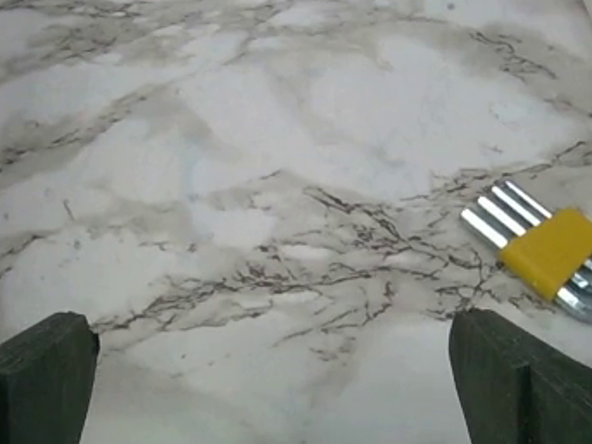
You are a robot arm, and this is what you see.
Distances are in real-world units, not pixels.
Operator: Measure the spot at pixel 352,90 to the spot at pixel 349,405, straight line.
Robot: Around 0.132 metres.
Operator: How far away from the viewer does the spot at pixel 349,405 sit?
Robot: Around 0.216 metres.
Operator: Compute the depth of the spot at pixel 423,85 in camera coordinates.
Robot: Around 0.280 metres.
